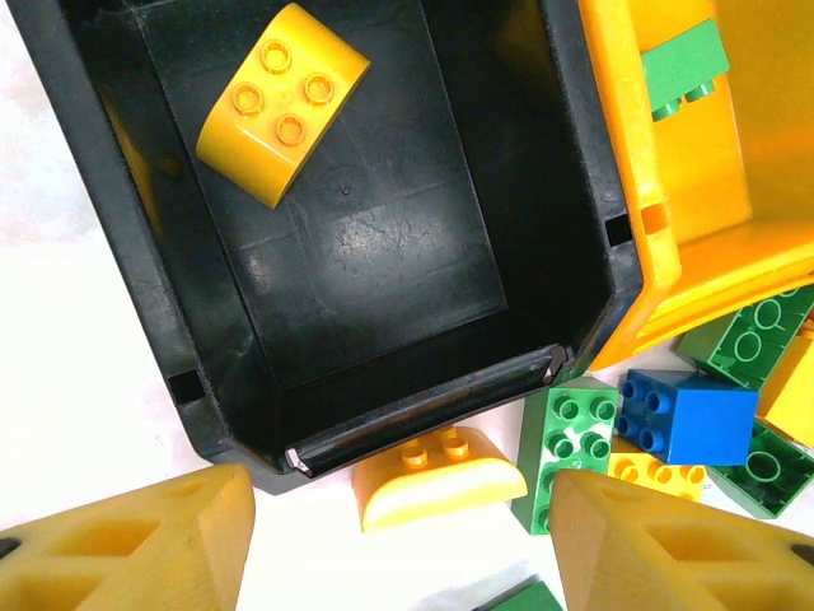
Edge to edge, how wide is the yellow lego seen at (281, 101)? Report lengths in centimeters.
Around 3.2 cm across.
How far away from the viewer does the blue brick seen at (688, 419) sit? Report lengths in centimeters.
19.8 cm from the camera.
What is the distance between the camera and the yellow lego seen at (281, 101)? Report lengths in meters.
0.160 m or so.
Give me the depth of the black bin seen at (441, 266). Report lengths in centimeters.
It's roughly 19.9 cm from the lens.
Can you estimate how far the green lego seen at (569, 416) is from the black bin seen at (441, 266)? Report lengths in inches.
About 3.1 in, straight-line.
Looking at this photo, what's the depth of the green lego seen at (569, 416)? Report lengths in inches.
The green lego seen at (569, 416) sits about 7.8 in away.
